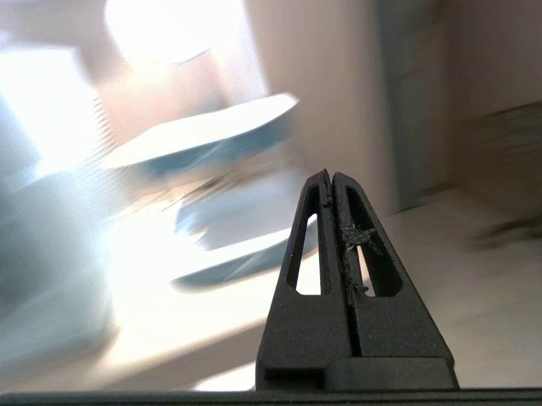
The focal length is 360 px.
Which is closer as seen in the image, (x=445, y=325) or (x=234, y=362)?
(x=234, y=362)

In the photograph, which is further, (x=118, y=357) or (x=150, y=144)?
(x=150, y=144)

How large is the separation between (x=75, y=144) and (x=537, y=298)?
1.846 metres

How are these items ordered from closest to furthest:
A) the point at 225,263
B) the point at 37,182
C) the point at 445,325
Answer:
the point at 37,182 < the point at 225,263 < the point at 445,325

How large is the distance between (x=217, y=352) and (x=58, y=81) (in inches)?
20.02

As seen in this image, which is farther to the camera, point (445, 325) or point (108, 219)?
point (445, 325)

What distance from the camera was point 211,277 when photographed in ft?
2.251

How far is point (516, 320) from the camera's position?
4.836 ft

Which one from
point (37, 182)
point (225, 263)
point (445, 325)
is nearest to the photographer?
point (37, 182)

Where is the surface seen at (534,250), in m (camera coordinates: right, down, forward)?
(1.385, 0.248, 1.810)

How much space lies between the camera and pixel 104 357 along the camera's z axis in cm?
58.1

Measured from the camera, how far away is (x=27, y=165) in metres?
0.518

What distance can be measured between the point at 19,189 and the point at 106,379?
0.300 metres

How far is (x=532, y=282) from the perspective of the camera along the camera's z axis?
1629 millimetres

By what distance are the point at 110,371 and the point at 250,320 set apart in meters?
0.216

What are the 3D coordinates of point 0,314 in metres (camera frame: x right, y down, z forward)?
(-0.403, 0.168, 0.582)

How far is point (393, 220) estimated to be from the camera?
2.329 metres

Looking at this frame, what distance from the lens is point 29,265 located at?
1.849 feet

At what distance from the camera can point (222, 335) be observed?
577mm

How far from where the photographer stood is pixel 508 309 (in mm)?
1533

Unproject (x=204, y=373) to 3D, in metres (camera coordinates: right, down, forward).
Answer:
(-0.106, 0.275, 0.600)

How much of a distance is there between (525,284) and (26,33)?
2088 mm

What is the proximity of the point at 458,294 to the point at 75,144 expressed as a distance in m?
1.675
